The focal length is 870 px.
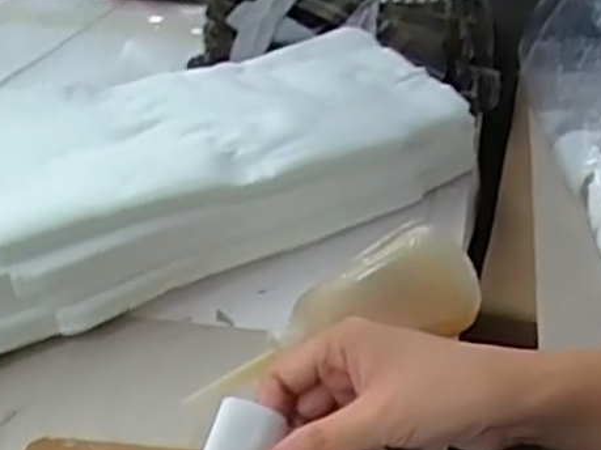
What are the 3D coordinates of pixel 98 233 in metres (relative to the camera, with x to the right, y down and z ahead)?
(-0.113, 0.005, 0.493)

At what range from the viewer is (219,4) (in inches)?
32.62

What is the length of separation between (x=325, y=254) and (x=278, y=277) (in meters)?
0.048

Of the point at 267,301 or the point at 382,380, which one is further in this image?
the point at 267,301

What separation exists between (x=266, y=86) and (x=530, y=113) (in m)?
0.298

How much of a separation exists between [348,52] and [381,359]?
372mm

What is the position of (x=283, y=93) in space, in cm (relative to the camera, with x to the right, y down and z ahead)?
(-1.2, -9.5, 63.4)

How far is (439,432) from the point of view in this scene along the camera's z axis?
38.2cm

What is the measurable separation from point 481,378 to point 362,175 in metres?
0.245

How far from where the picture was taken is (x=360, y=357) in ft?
1.298

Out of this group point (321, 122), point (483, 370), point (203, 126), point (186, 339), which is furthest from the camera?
point (321, 122)

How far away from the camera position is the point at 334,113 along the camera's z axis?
637 mm

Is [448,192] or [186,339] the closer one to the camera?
[186,339]

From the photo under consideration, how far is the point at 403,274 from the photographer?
479mm

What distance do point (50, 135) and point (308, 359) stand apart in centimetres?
25.4

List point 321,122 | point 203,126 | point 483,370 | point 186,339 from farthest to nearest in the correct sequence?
1. point 321,122
2. point 203,126
3. point 186,339
4. point 483,370

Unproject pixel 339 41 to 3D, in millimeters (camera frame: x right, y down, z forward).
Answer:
(33, -152, 726)

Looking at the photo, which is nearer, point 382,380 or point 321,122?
point 382,380

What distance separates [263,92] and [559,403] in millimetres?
337

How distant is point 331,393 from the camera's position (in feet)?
1.367

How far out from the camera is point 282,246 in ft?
1.913

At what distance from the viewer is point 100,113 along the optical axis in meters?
0.595

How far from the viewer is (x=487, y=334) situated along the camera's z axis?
1.905 feet
